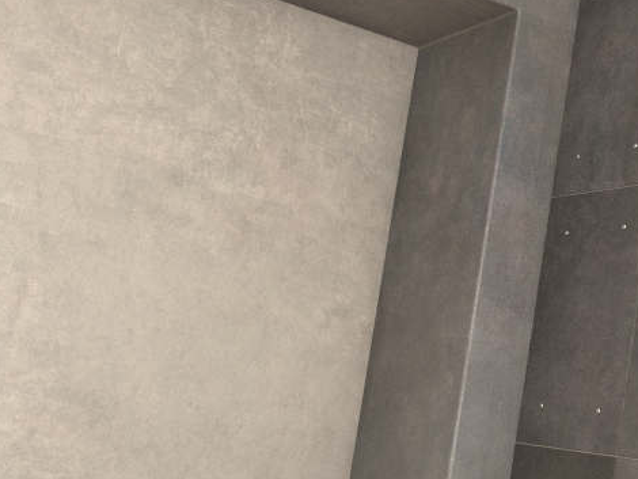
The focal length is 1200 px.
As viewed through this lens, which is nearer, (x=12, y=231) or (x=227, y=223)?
(x=12, y=231)

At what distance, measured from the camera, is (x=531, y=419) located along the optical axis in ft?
15.7

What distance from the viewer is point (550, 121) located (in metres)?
5.03

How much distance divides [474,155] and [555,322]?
0.78 meters

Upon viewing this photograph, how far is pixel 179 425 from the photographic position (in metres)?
4.95

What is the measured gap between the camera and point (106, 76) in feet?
16.1

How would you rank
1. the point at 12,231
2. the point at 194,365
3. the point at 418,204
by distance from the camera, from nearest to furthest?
the point at 12,231 < the point at 194,365 < the point at 418,204

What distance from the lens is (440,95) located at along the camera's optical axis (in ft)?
17.6

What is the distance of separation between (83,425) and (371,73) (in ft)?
6.73

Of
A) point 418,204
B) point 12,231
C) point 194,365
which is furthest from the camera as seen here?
point 418,204

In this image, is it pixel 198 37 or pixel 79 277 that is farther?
pixel 198 37

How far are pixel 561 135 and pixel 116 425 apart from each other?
2.19m

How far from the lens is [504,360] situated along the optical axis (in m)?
4.84

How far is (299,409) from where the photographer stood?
17.1ft

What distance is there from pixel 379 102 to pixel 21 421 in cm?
216

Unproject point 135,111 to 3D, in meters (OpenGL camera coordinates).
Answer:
(-0.76, 0.52, -4.95)

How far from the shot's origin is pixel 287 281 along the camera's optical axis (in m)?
5.23

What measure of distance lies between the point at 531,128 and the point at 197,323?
62.9 inches

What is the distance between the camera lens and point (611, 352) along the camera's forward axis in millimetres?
4481

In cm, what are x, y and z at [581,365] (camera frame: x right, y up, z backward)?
(100, -48, -461)

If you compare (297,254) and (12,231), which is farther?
(297,254)

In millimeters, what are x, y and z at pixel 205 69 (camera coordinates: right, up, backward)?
(-483, 718, -5111)

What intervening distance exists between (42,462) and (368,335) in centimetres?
158
